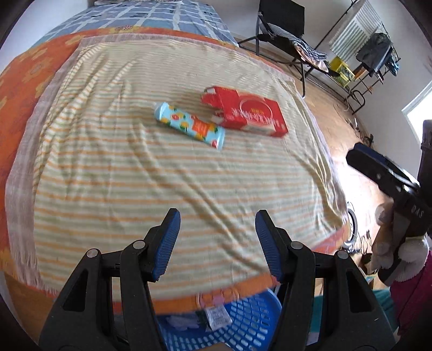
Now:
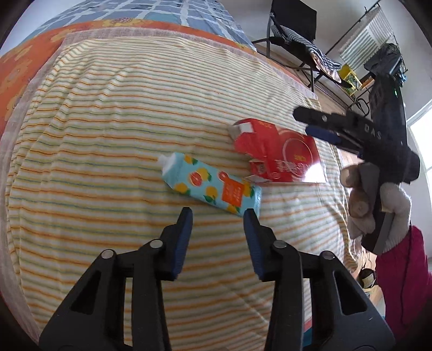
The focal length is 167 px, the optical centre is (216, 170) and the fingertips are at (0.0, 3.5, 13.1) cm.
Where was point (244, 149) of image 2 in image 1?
[208, 101]
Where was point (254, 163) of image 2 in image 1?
[218, 113]
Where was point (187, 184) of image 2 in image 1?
[169, 118]
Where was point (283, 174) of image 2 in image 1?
[239, 117]
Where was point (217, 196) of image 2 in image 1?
[188, 127]
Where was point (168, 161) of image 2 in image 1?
[158, 106]
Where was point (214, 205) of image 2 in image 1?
[186, 132]
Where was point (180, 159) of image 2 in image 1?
[165, 106]
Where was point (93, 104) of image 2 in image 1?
[111, 81]
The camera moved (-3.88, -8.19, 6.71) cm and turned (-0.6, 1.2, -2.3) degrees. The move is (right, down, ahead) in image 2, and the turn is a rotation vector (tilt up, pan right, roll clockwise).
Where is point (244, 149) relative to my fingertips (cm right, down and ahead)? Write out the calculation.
In image 1: (208, 101)
Lens distortion: too large to triangulate
Estimated depth: about 15.3 cm
Right of the camera = (x - centre x) * depth / focal length = (244 - 216) * 15.3 / 167 = 2.6 cm
Down from the camera = (y - centre y) * depth / focal length = (149 - 170) * 15.3 / 167 = -1.9 cm
Offset = (right, down, depth) - fingertips = (2.6, -1.9, 15.3) - (0.0, 3.5, 13.1) = (2.6, -5.4, 2.2) cm
Between the fingers? no
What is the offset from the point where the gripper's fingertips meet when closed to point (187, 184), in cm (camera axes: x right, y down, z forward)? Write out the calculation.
In image 1: (169, 118)
Lens distortion: small
Without the rotation = (169, 118) rotated by (0.6, -1.2, 2.3) degrees = (167, 114)
Disparity in y = 114 - 184 = -70 px
Pixels from centre = 114 - 170 = -56 px
Depth = (focal length * move down - pixels from centre * move ahead) / disparity = (167 * (-8.19) - (-56) * 6.71) / (-70) = (-1367.73 - (-375.76)) / (-70) = -991.97 / (-70) = 14.2 cm
Right of the camera = (x - centre x) * depth / focal length = (187 - 216) * 14.2 / 167 = -2.5 cm
Down from the camera = (y - centre y) * depth / focal length = (184 - 170) * 14.2 / 167 = 1.2 cm
Offset = (right, down, depth) - fingertips = (-2.5, 1.2, 14.2) - (0.0, 3.5, 13.1) = (-2.5, -2.3, 1.1) cm
Between the fingers? no
